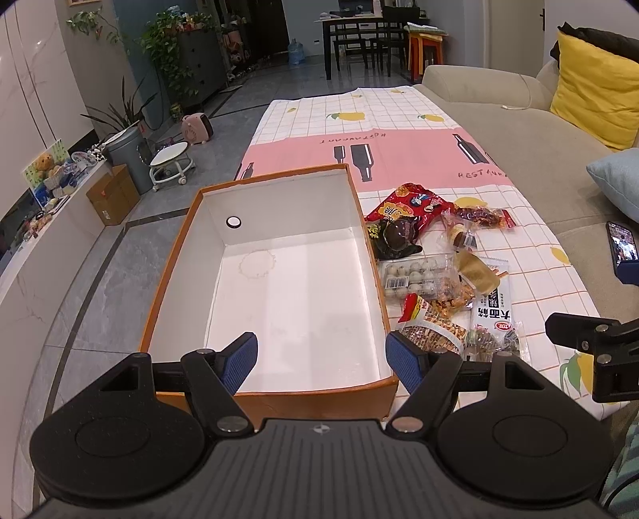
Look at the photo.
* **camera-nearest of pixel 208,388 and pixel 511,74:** Pixel 208,388.
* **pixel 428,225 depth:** 45.0 cm.
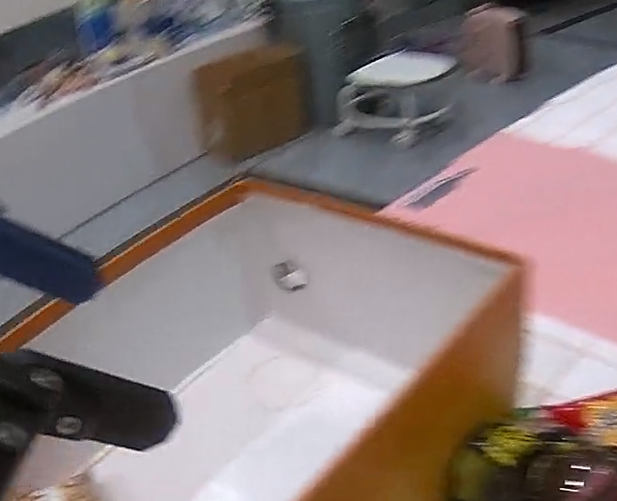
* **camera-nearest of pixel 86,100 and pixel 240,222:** Pixel 240,222.
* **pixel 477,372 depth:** 33.8 cm.
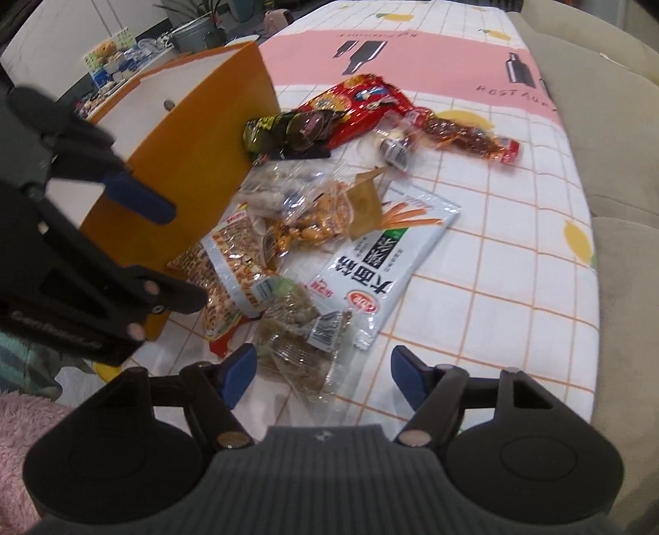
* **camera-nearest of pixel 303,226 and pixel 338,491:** Pixel 338,491.
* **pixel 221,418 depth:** 6.4 cm.
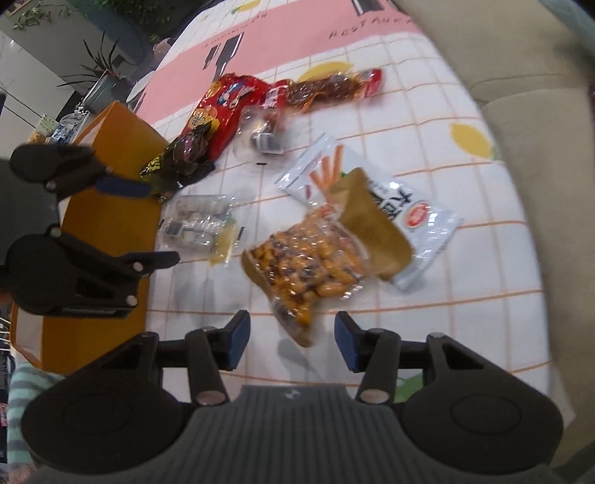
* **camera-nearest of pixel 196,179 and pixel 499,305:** Pixel 499,305.
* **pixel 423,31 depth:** 25.1 cm.
